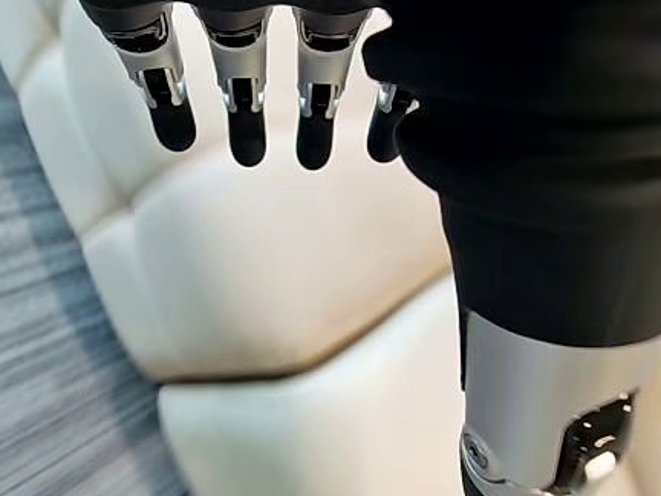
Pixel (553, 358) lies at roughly 7.1 cm from the camera.
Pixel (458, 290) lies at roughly 7.9 cm from the camera.
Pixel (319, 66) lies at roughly 14.4 cm from the camera.
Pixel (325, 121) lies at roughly 17.0 cm from the camera.
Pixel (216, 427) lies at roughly 48.1 cm from the camera.
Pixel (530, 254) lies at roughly 6.4 cm from the camera.
